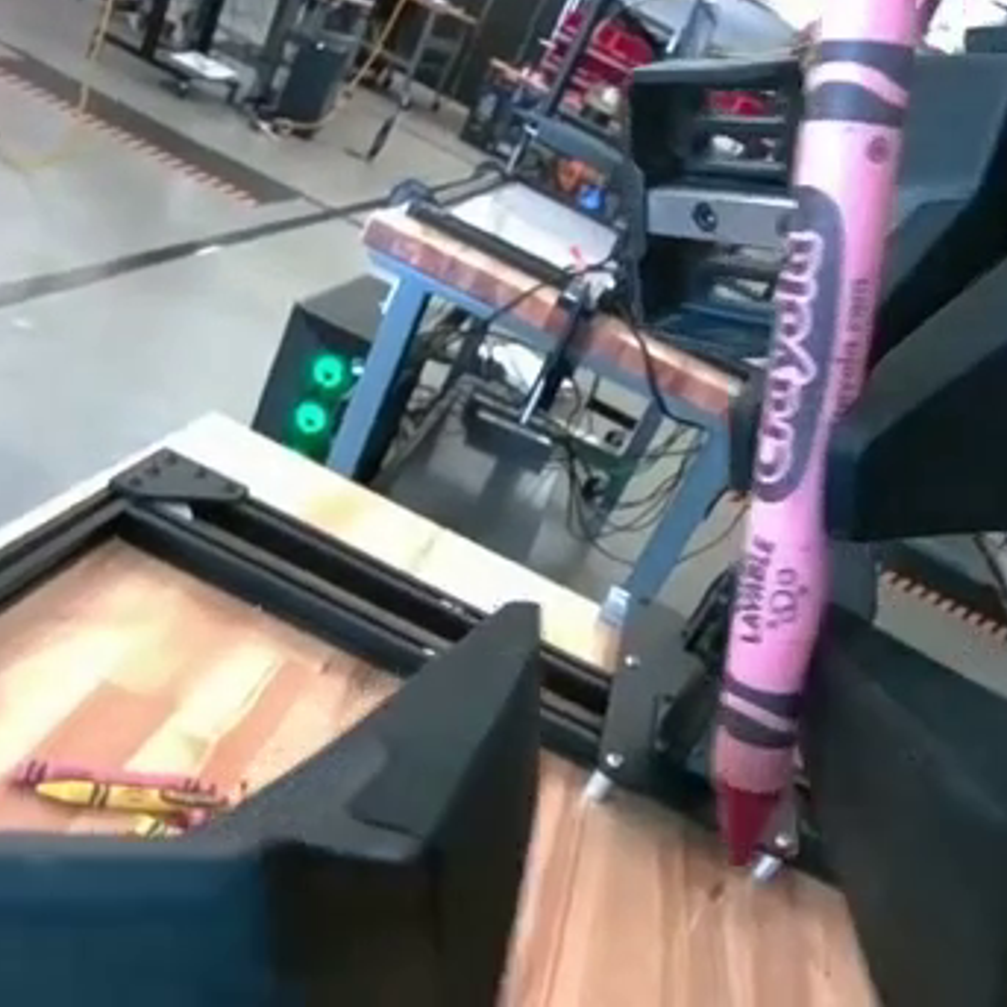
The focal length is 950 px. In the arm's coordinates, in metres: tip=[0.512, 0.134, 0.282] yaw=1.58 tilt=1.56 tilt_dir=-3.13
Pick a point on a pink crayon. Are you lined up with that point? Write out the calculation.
Pink crayon: at (858, 77)
Spot straight below the gripper: (681, 652)
Error right in the image ~ -0.012 m (measured in the arm's xy plane; from this camera angle, the point appears right of the landing spot)
Error up in the image ~ -0.005 m (measured in the arm's xy plane; from this camera angle, the point appears above the landing spot)
Image right, in the arm's axes = (cos(yaw), sin(yaw)) = (cos(1.58), sin(1.58)) = (-0.009, 1.000)
Image up, in the arm's axes = (-sin(yaw), cos(yaw)) = (-1.000, -0.009)
Move = error right * image right + error up * image up = -0.012 * (-0.009, 1.000) + (-0.005) * (-1.000, -0.009) = (0.005, -0.012) m
Target = tip + move = (0.512, 0.134) + (0.005, -0.012) = (0.517, 0.122) m
Length of the move = sqrt(0.005**2 + (-0.012)**2) = 0.013 m
Lined up (within 0.02 m)? 0.013 < 0.02, so yes
